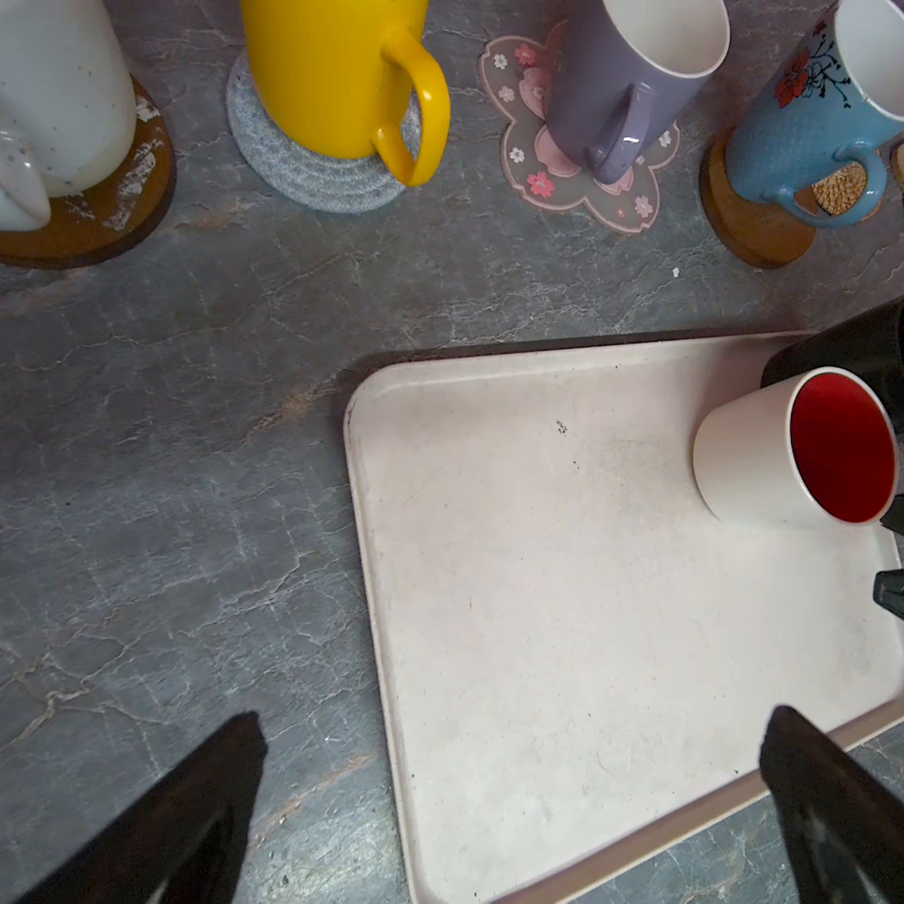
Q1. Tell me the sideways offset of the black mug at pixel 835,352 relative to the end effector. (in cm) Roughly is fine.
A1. 21 to the right

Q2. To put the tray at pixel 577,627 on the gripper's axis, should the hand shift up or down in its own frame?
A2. down

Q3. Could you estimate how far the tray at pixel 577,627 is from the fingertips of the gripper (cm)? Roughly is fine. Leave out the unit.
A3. 21

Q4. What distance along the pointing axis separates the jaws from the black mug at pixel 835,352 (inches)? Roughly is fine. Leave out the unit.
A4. 10

